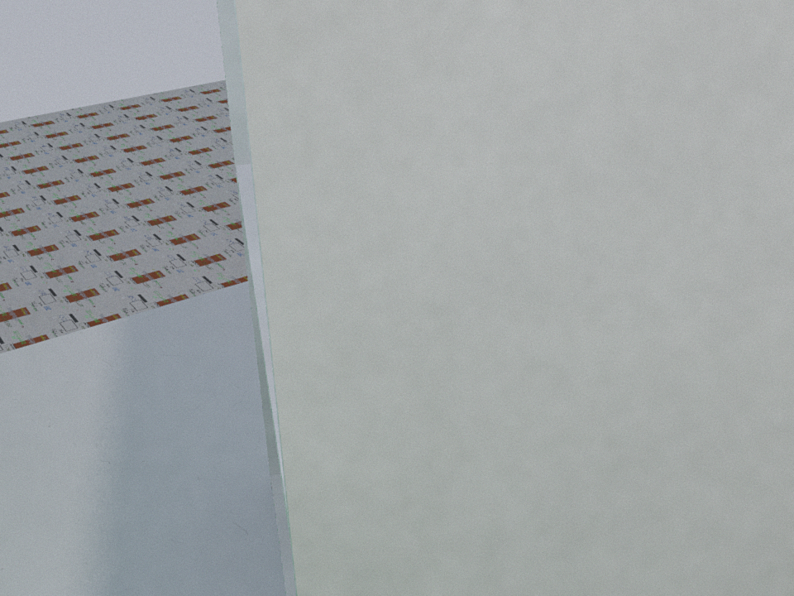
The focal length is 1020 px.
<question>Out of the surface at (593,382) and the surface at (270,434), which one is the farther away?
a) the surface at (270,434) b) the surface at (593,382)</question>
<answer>a</answer>
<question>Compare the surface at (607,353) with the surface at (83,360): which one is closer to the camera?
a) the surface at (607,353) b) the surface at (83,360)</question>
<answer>a</answer>
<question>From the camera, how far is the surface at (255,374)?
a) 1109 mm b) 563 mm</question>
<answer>a</answer>
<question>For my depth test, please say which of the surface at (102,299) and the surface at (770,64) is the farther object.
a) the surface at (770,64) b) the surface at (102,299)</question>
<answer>b</answer>
